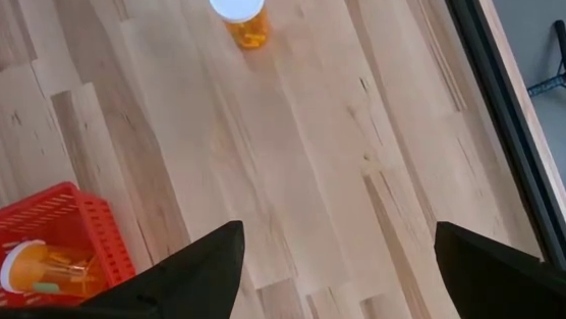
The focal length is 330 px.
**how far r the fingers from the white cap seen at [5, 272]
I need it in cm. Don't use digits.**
thirty-two centimetres

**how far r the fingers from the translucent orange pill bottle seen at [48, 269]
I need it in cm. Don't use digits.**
thirty centimetres

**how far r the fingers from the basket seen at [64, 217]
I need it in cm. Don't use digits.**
thirty-three centimetres

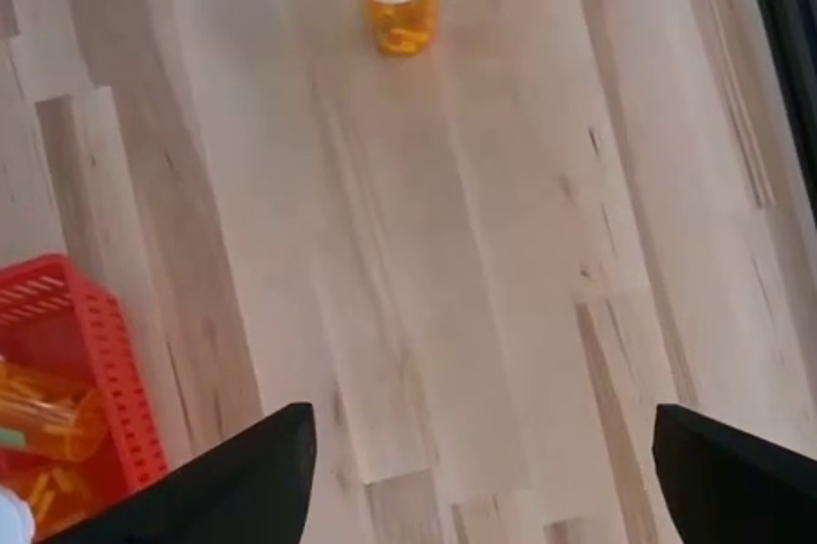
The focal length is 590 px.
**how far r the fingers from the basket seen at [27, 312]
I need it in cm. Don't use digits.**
thirty centimetres

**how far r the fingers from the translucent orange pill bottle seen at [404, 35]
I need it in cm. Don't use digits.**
twenty-six centimetres

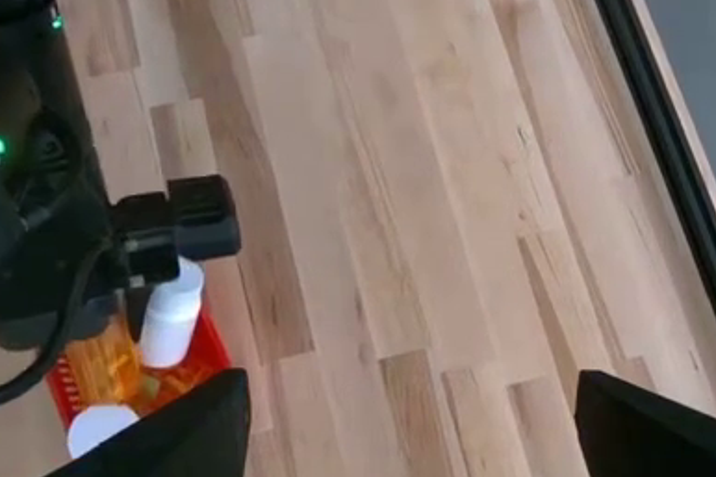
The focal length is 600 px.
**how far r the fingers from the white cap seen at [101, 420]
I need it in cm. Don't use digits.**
thirty-three centimetres

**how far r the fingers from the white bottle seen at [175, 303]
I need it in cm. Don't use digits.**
twenty-nine centimetres

